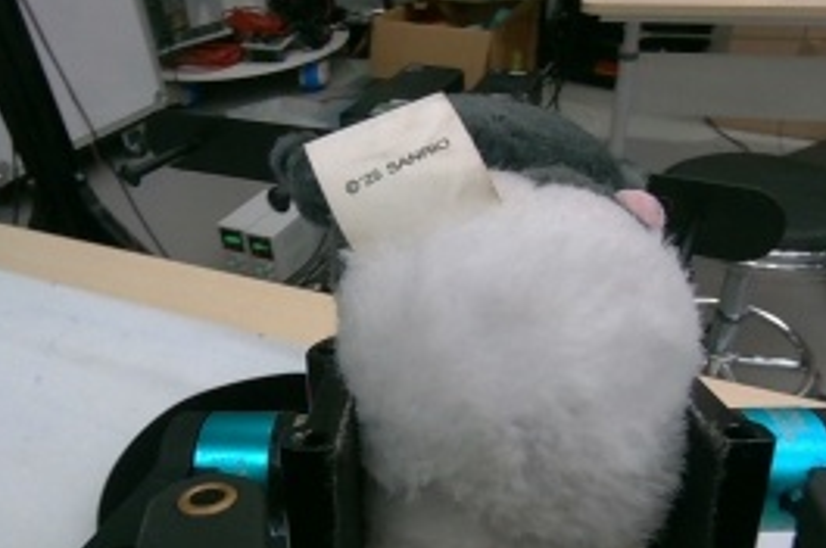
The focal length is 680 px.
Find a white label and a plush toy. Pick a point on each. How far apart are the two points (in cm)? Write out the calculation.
White label: at (397, 166), depth ≈ 8.5 cm
Plush toy: at (518, 331), depth ≈ 7.3 cm
Gap in the image plane ≈ 2.5 cm
Depth gap = 8.5 - 7.3 = 1.2 cm
Distance = √(gap in the image plane² + depth gap²) = √(2.5² + 1.2²) = 2.8 cm
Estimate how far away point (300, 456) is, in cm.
7.5
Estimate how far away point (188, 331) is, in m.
0.485
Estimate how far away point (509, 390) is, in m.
0.073
